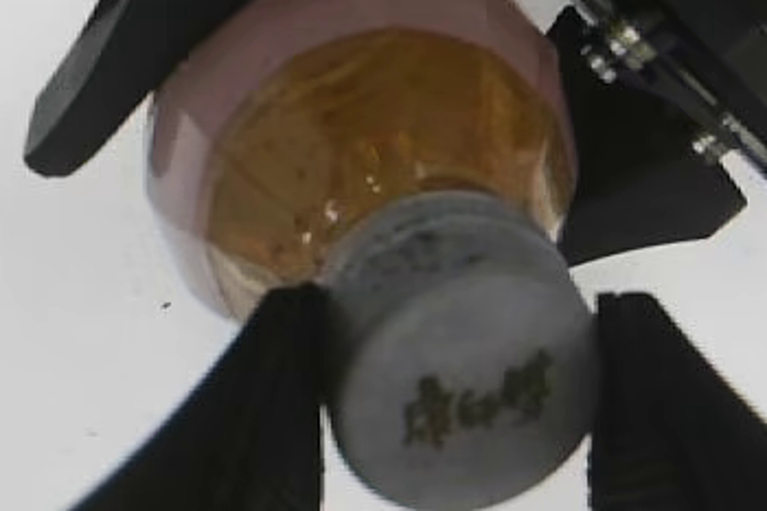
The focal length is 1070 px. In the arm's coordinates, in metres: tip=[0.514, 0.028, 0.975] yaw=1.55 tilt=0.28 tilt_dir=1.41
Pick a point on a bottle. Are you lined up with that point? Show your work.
Bottle: pixel (364, 139)
Where the gripper would land: (464, 380)
Gap right in the image ≈ -0.005 m
Gap up in the image ≈ 0.020 m
Image right, in the arm's axes = (cos(yaw), sin(yaw)) = (cos(1.55), sin(1.55)) = (0.021, 1.000)
Image up, in the arm's axes = (-sin(yaw), cos(yaw)) = (-1.000, 0.021)
Move = gap right × image right + gap up × image up = -0.005 × (0.021, 1.000) + 0.020 × (-1.000, 0.021) = (-0.020, -0.005) m
New position = tip + move = (0.514, 0.028) + (-0.020, -0.005) = (0.494, 0.023) m
Distance to move = √((-0.020)² + (-0.005)²) = 0.021 m
Lined up (within 0.02 m)? 0.021 ≥ 0.02, so no
